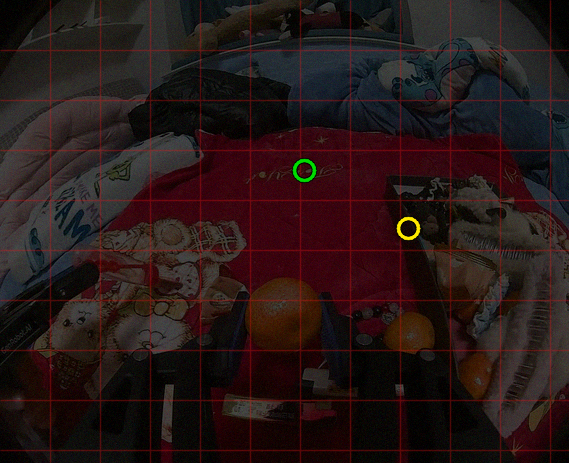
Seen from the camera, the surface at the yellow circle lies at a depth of 19.8cm.
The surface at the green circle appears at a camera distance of 40.8cm.
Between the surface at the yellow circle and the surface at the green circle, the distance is 26.0cm.
